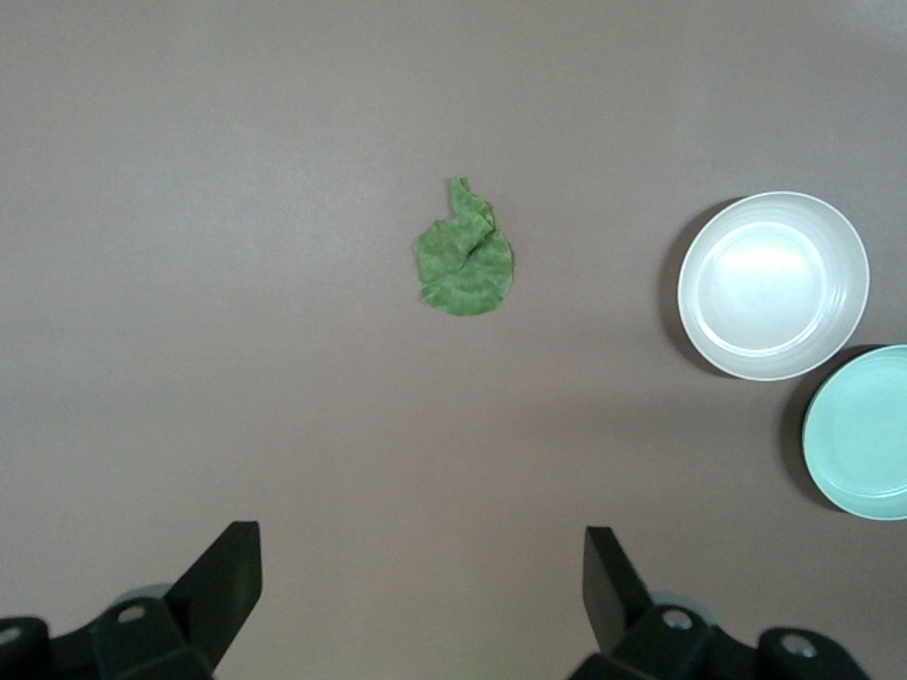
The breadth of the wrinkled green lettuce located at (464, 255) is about 0.099 meters.
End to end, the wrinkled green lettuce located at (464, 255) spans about 0.145 meters.
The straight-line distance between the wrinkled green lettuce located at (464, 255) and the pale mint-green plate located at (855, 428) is 0.475 meters.
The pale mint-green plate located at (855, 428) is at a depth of 0.606 meters.
